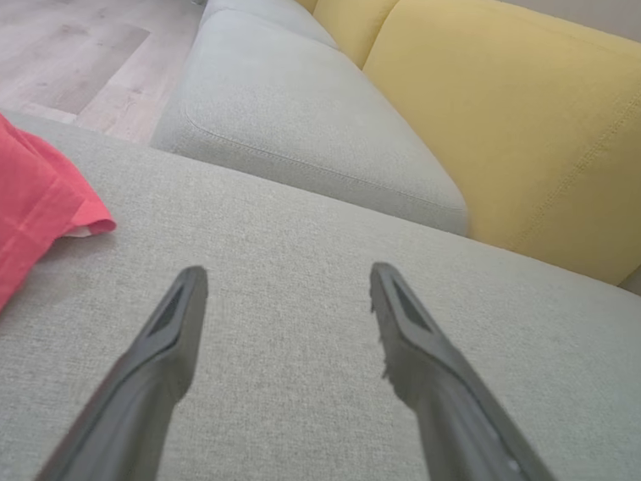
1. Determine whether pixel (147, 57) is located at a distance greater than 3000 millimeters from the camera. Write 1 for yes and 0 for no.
0
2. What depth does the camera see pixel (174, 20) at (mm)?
about 2509 millimeters
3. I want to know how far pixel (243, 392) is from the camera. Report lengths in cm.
about 22.4 centimeters
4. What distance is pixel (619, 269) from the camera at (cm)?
about 82.0 centimeters
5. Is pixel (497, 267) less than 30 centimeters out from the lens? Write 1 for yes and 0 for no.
0
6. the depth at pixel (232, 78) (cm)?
about 74.9 centimeters
